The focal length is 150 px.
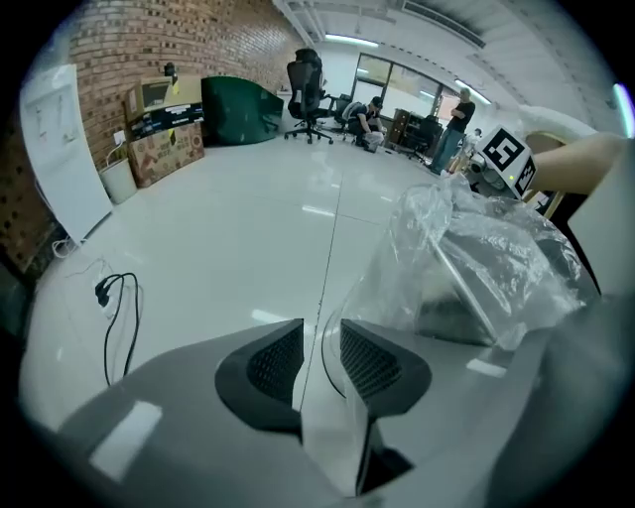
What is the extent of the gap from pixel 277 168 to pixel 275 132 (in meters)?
1.381

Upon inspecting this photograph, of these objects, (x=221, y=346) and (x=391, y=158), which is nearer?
(x=221, y=346)

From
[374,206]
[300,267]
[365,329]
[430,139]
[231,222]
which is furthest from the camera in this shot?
[430,139]

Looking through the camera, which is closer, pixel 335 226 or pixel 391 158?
pixel 335 226

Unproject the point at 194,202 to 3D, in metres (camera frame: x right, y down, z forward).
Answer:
(-0.561, -0.211, 0.542)

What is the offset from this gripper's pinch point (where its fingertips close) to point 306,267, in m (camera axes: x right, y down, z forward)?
(-0.047, -0.004, 0.308)

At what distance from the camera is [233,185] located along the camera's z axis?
68.4 centimetres

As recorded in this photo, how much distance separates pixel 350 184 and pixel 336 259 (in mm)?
645

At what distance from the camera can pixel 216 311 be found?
0.952 feet

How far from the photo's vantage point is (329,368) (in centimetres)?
25.2

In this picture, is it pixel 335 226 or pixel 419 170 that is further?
pixel 419 170

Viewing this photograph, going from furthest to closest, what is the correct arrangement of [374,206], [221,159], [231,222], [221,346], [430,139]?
[430,139]
[221,159]
[374,206]
[231,222]
[221,346]

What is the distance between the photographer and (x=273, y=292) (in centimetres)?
35.1

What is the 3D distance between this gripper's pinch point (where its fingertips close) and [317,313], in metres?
0.243

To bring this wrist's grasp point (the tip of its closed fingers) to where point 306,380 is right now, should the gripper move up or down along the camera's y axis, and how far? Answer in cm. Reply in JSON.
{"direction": "down", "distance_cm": 19.9}

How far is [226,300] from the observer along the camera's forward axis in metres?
0.313

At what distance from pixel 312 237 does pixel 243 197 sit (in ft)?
1.260

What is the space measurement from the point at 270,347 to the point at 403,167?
2411 millimetres

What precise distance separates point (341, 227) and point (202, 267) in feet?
1.579

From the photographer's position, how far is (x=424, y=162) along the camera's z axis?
2753 millimetres

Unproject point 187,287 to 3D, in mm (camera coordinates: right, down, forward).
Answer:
(-344, 97, 307)

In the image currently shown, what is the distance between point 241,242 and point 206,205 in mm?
307

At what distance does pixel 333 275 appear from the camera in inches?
16.29

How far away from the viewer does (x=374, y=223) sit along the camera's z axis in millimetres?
626

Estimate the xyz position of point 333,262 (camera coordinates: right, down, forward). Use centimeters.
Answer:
(4.2, 3.8, 44.4)

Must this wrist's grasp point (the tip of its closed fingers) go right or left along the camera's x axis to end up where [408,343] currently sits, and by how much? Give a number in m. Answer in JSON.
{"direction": "right", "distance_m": 0.040}

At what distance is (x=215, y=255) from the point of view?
1.276 feet
